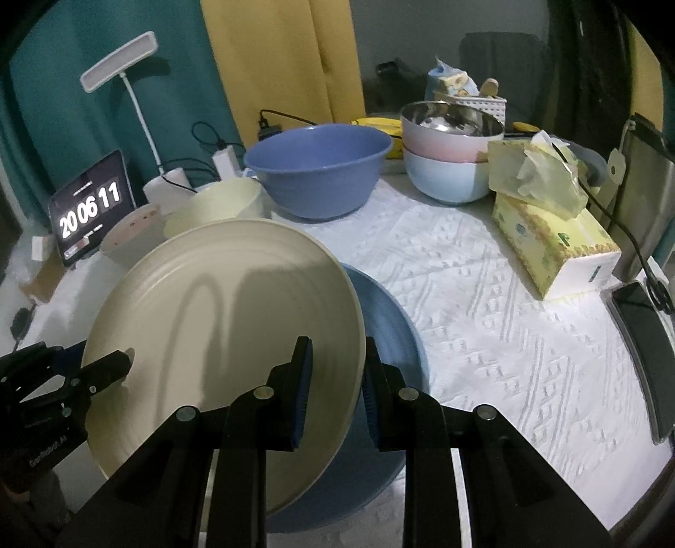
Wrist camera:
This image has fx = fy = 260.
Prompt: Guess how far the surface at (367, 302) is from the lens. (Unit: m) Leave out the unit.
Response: 0.179

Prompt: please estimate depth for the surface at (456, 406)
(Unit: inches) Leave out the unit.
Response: 5.3

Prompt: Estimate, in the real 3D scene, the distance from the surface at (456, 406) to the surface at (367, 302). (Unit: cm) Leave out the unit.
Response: 9.4

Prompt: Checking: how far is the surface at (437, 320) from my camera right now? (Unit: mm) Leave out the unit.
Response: 181

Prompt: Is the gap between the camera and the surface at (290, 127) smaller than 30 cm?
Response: no

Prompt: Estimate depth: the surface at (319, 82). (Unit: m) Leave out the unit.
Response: 0.334

